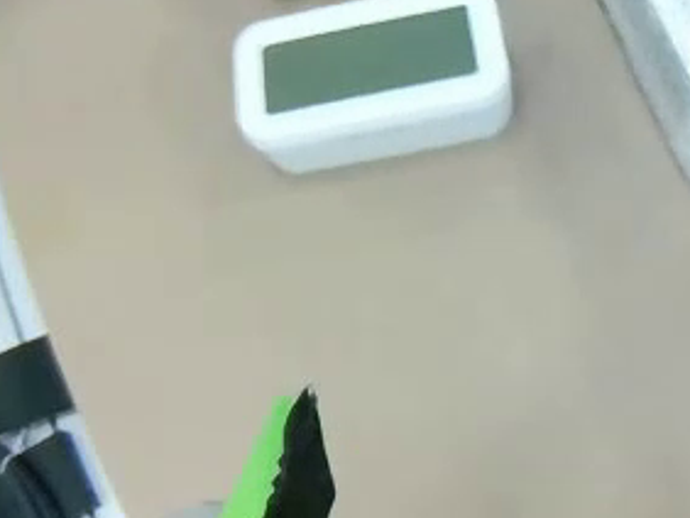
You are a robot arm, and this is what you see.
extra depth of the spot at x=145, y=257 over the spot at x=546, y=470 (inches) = 3.5
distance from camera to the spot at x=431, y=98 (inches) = 14.8
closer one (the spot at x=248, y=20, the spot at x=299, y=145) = spot at x=299, y=145
